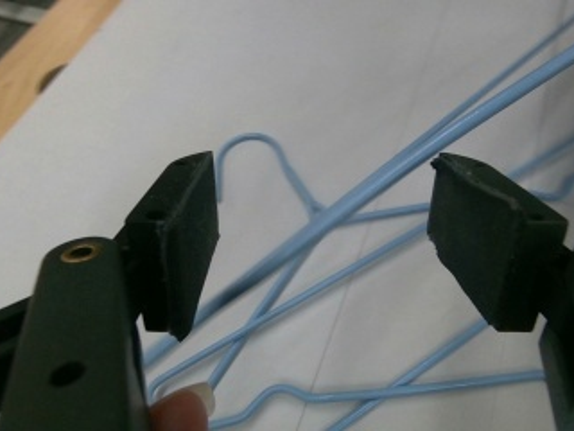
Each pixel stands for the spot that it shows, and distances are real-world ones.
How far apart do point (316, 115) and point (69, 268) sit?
0.820ft

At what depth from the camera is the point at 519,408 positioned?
0.647 feet

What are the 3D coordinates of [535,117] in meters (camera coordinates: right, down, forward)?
(0.180, -0.071, 0.275)

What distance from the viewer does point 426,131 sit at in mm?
280

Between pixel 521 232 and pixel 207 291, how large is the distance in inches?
7.83

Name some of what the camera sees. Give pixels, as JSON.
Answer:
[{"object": "held hanger", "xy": [458, 123]}]

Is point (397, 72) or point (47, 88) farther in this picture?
point (47, 88)

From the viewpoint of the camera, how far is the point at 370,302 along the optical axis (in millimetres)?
230

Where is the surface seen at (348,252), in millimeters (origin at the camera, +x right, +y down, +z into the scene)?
(39, 23, 246)

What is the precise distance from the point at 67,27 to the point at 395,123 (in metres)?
0.352

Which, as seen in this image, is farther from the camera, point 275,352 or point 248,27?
point 248,27

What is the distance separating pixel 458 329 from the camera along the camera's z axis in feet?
0.716

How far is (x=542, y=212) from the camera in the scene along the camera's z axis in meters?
0.076

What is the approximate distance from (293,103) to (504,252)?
24.8cm

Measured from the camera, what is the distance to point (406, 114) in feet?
0.948

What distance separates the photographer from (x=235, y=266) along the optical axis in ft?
0.818

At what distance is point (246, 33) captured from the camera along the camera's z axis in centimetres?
34.7

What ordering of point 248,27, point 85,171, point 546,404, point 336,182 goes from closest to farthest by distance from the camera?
point 546,404 → point 336,182 → point 85,171 → point 248,27
